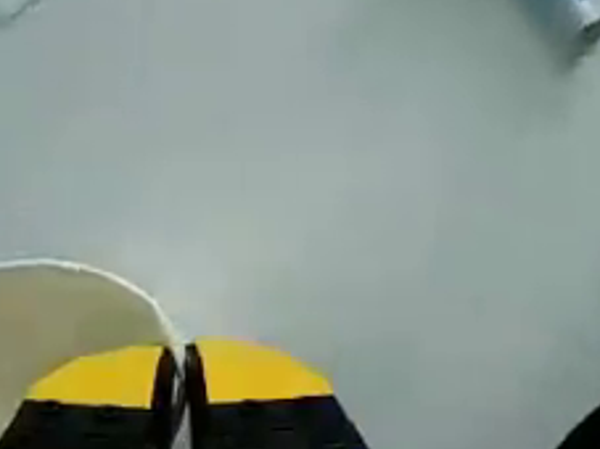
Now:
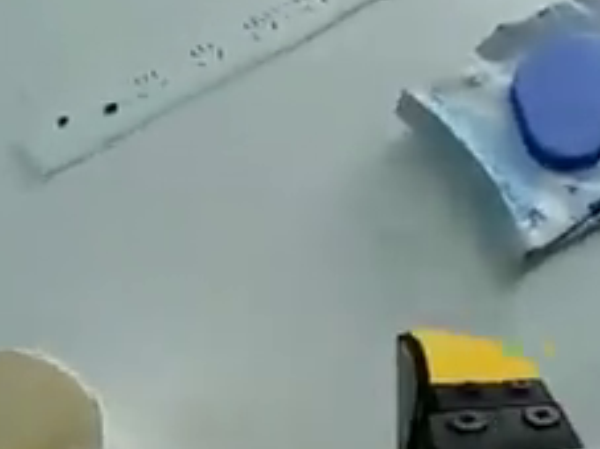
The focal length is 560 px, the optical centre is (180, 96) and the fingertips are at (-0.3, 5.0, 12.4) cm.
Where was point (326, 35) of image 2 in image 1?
out of view
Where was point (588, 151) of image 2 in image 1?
out of view
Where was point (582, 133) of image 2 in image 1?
out of view
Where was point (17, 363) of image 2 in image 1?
[31, 277]
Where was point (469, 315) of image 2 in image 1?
[531, 104]
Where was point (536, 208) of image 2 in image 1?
out of view
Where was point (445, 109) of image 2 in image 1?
out of view
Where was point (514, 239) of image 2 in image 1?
[566, 12]
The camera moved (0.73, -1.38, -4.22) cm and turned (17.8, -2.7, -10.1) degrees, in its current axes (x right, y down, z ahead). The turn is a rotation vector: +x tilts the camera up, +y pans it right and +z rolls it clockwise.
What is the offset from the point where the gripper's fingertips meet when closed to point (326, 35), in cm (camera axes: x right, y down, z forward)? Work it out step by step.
Match in image 1: out of view, so can't triangulate
Depth: about 35.5 cm
Right of the camera: about 9.5 cm
Down from the camera: about -4.0 cm
Offset = (right, down, depth) - fingertips = (9.5, -4.0, 35.5) - (-0.3, 5.0, 12.4) = (9.8, -9.0, 23.1) cm
Between the fingers? no
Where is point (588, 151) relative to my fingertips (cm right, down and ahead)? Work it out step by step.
Match in image 1: out of view, so can't triangulate
Depth: about 22.3 cm
Right of the camera: about 20.3 cm
Down from the camera: about 2.8 cm
Offset = (right, down, depth) - fingertips = (20.3, 2.8, 22.3) - (-0.3, 5.0, 12.4) = (20.6, -2.2, 9.9) cm
Between the fingers? no
